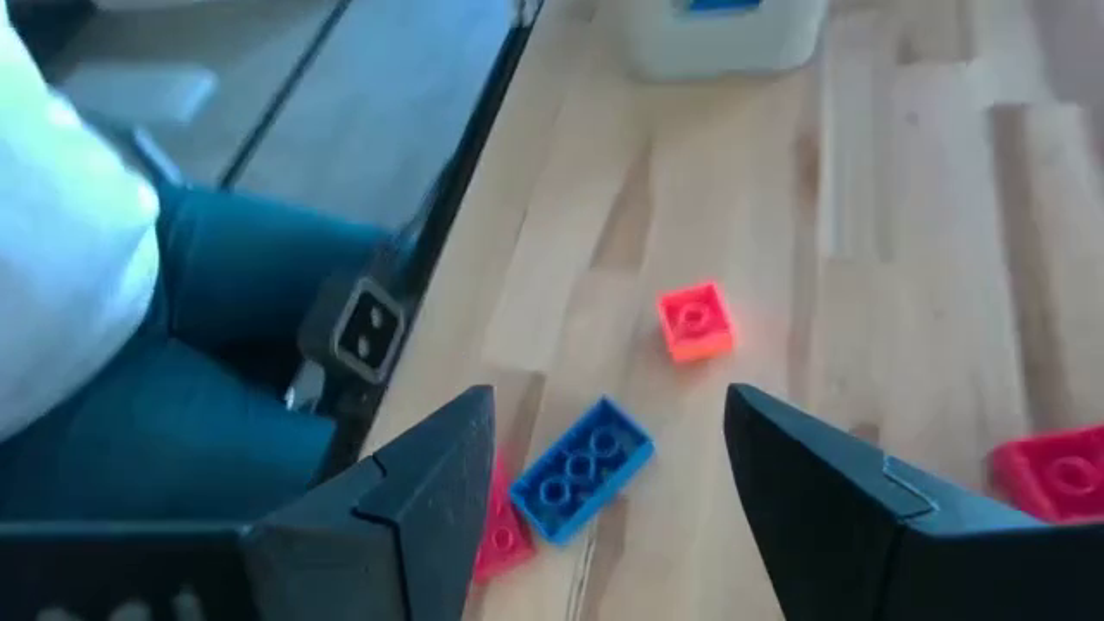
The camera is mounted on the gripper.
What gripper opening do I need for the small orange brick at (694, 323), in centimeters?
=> 3 cm, roughly.
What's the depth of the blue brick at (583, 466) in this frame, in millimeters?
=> It's about 259 mm away.
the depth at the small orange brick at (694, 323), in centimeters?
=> About 28 cm.
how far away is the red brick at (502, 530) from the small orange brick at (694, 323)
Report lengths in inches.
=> I get 5 in.
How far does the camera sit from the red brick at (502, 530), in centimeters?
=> Depth: 25 cm.
